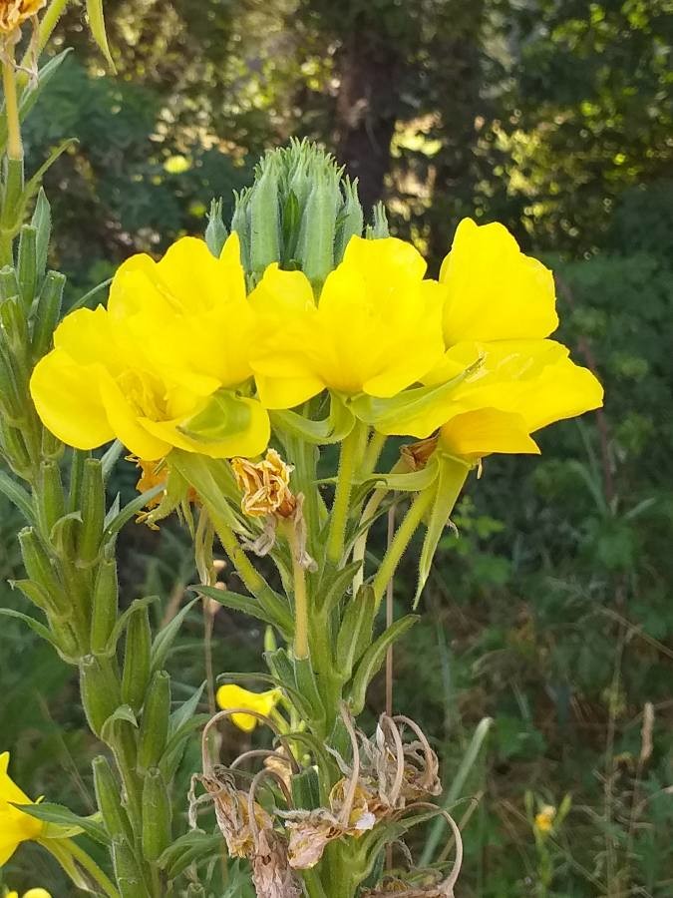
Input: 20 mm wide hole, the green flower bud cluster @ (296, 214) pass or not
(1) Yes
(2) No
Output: (2) No
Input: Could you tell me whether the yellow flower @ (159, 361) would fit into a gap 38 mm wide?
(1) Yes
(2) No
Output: (2) No
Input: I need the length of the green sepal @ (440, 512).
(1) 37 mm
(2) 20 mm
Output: (1) 37 mm
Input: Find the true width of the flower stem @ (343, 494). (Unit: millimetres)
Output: 4 mm
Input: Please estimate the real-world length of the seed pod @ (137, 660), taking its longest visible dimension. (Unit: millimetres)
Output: 28 mm
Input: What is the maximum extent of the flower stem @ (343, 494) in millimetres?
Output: 33 mm
